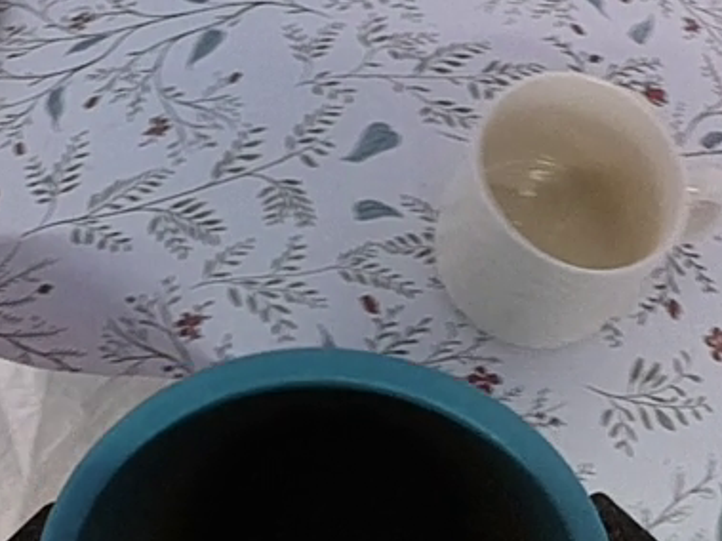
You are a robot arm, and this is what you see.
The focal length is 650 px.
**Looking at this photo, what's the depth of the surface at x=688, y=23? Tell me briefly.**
It's about 37 cm away.

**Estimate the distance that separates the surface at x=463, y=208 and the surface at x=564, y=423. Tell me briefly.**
roughly 11 cm

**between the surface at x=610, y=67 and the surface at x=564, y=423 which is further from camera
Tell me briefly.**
The surface at x=610, y=67 is further.

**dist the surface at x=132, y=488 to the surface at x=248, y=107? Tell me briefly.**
Roughly 29 cm in a straight line.

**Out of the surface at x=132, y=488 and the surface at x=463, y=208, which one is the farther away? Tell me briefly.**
The surface at x=463, y=208, it's more distant.

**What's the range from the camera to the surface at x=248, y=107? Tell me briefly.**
34 cm from the camera.

